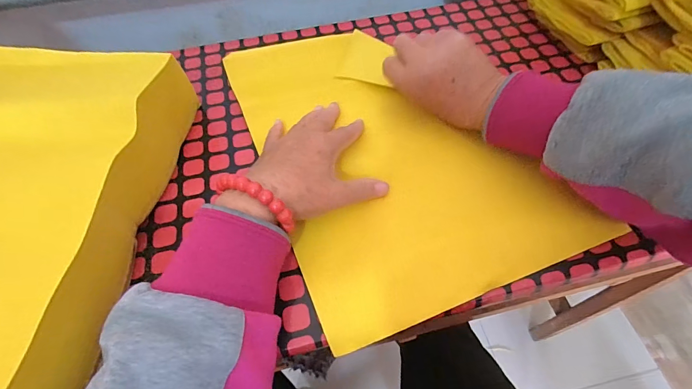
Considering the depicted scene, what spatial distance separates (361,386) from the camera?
0.90 m

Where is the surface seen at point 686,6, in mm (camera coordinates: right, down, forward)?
(275, -152, 284)

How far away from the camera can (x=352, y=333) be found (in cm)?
26.5

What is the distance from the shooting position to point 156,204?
12.93 inches

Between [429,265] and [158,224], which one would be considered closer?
[429,265]

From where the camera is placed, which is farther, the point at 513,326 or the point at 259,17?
the point at 513,326

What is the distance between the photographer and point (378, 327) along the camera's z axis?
10.56 inches

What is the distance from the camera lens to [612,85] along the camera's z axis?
252 mm

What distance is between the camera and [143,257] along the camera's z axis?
31.2cm

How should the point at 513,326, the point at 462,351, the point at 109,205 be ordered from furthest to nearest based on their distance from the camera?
the point at 513,326, the point at 462,351, the point at 109,205

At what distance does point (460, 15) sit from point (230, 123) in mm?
348

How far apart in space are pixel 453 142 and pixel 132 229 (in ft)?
0.98

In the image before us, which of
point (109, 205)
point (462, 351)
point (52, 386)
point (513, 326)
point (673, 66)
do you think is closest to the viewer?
point (52, 386)

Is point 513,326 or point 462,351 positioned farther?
point 513,326

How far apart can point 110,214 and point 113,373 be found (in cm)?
12.0

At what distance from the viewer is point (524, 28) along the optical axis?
47.7cm

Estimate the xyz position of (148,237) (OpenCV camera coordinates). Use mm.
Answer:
(-180, 39, 319)

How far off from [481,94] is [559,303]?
2.468ft

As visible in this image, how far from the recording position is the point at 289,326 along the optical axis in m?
0.27

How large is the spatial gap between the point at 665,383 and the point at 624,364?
0.288 ft

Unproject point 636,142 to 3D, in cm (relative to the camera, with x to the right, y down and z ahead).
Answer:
(19.7, -3.5, 23.7)

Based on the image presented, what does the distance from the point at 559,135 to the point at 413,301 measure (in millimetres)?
170

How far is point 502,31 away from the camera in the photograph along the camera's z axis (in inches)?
18.42
